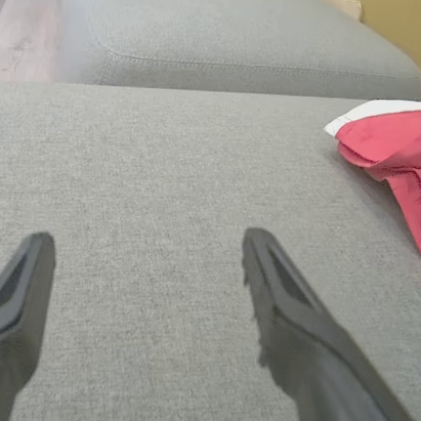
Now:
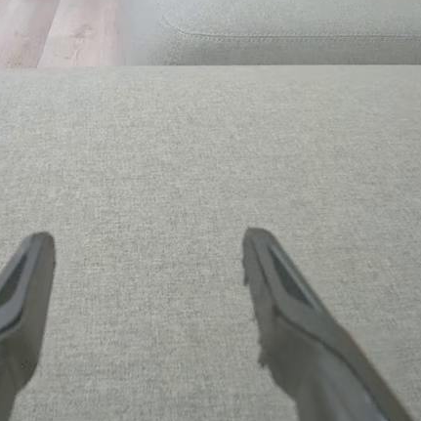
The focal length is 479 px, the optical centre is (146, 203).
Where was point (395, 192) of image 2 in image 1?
[283, 213]
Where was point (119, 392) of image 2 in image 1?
hidden
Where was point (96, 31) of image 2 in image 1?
[35, 45]
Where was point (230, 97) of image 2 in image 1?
[145, 118]
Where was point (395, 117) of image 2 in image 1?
[293, 144]
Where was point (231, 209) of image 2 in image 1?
[131, 224]
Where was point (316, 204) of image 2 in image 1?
[211, 222]
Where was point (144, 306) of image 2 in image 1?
hidden
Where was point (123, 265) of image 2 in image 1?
hidden
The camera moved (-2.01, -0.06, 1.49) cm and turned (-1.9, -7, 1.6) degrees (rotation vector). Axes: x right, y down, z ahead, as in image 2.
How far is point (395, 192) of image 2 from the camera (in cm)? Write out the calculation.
Same point in image 1: (283, 213)
Lens distortion: small
Without the rotation = (283, 213) rotated by (1.9, 7, -1.6) degrees = (349, 192)
Parallax in x = 349 - 395 = -46 px
Pixels from centre = 349 - 146 = 203 px
Depth = (focal length * move right - pixels from centre * move ahead) / parallax = (479 * (-2.01) - 203 * 1.49) / (-46) = (-962.79 - 302.47) / (-46) = -1265.26 / (-46) = 27.5 cm
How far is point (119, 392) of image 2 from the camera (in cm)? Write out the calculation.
Same point in image 1: hidden, so can't triangulate
Depth ~ 18.1 cm
